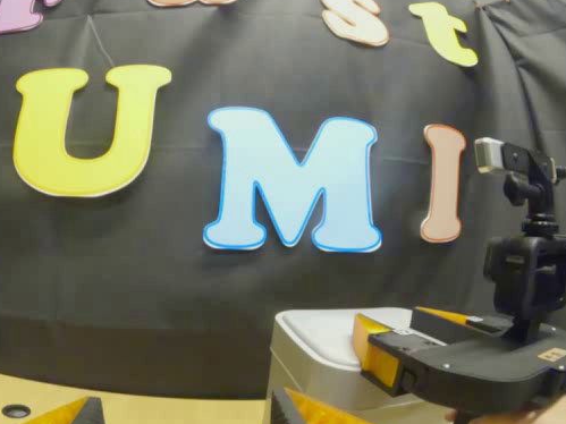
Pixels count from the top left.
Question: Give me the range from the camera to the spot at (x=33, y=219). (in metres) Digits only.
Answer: 0.593

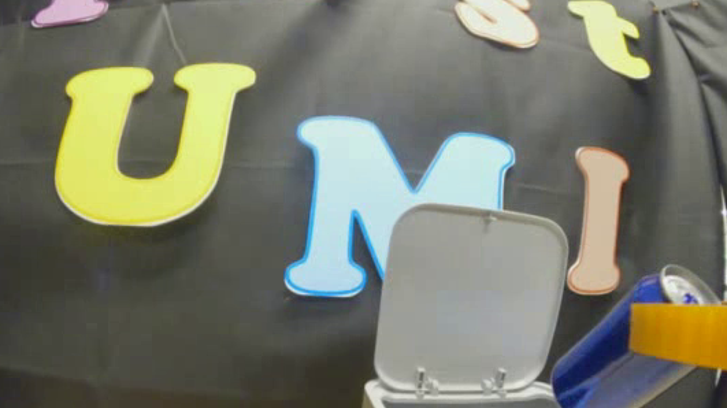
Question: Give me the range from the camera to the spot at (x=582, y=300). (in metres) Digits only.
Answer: 0.743

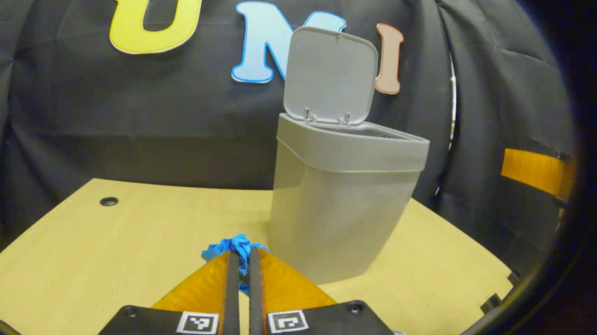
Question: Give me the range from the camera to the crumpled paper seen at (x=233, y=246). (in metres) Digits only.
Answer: 0.143

